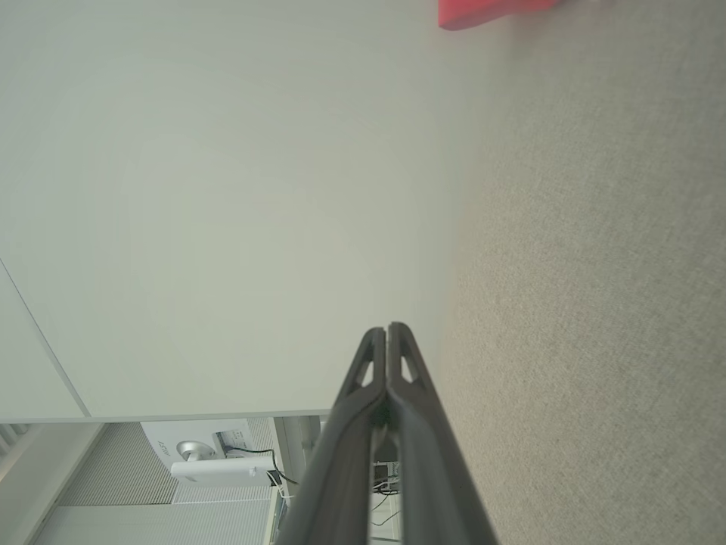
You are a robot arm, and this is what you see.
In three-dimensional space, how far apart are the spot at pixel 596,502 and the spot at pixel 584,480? Approx. 0.4 in
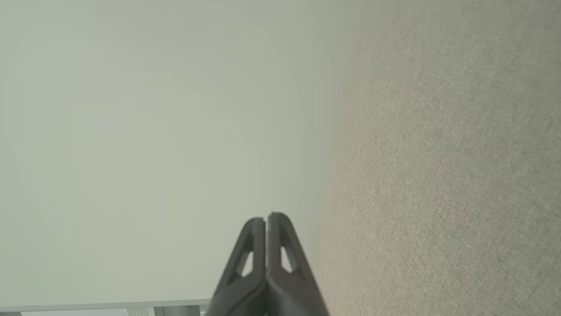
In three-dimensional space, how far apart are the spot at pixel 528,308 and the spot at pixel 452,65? Approx. 5.1 in
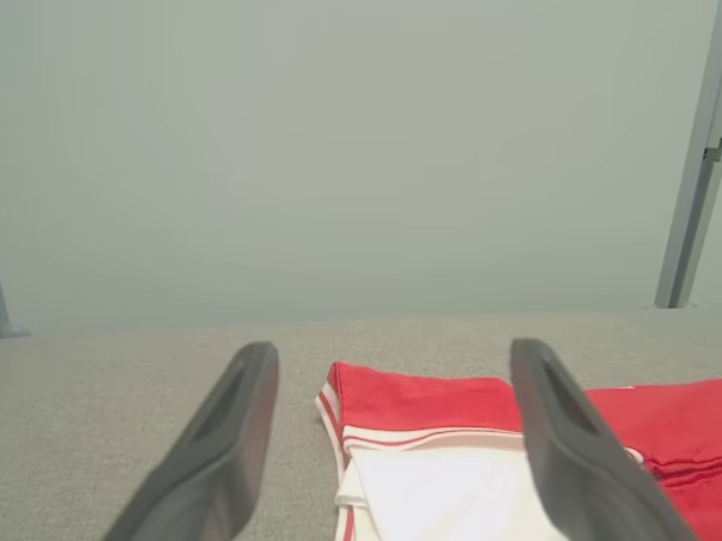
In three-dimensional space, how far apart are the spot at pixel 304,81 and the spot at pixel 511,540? Approx. 24.7 in
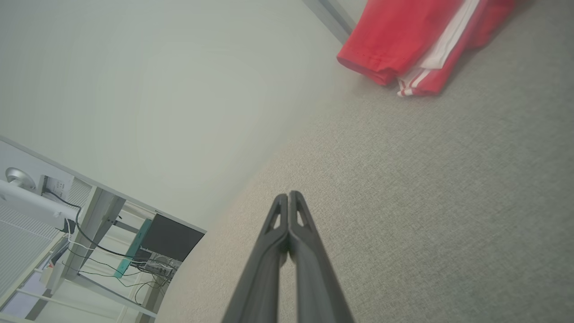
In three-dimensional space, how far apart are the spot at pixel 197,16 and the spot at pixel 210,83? Approx. 7.0 in
